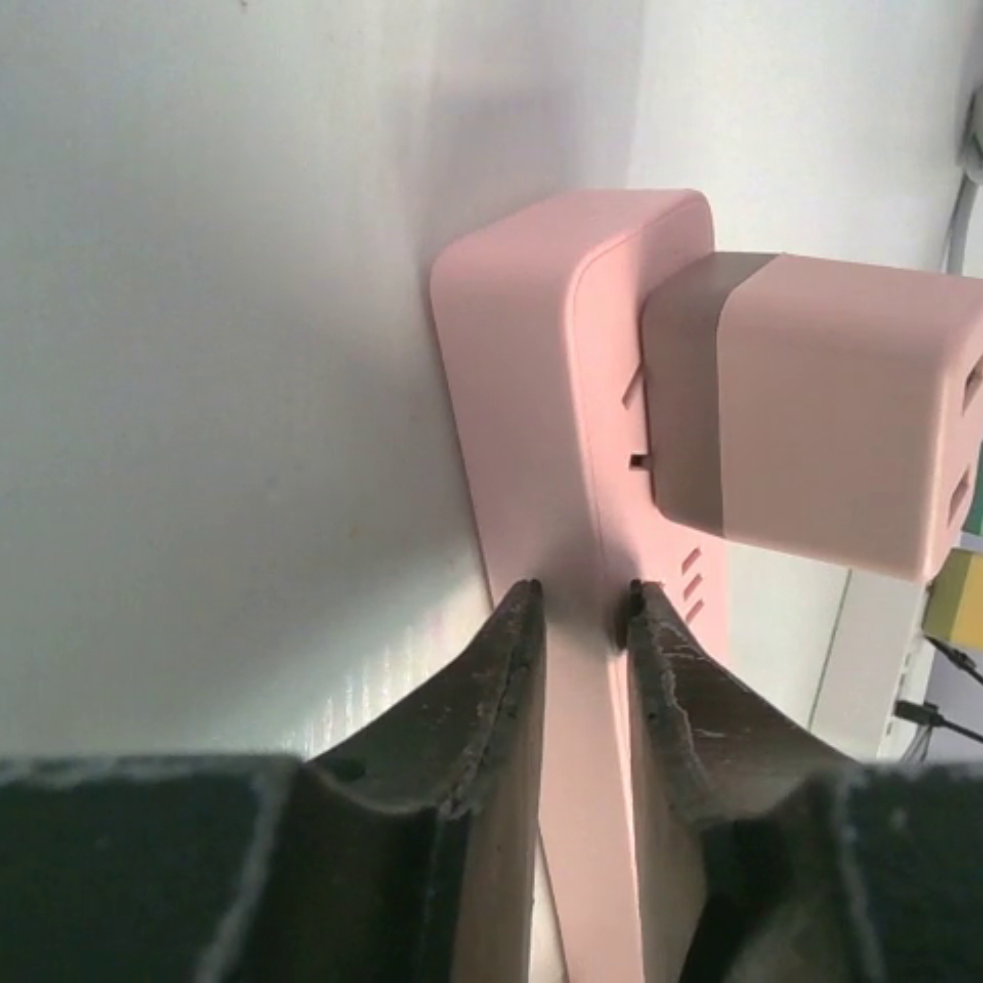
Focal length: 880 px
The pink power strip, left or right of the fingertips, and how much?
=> 0.5 cm left.
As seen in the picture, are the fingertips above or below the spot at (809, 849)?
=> The fingertips appear above the spot at (809, 849) in the picture.
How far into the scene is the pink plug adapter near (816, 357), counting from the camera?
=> 11.7 cm or so.
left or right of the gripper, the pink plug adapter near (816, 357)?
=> That's right.
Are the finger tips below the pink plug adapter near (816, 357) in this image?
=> Yes.
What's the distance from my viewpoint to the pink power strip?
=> Its depth is about 11.6 cm.
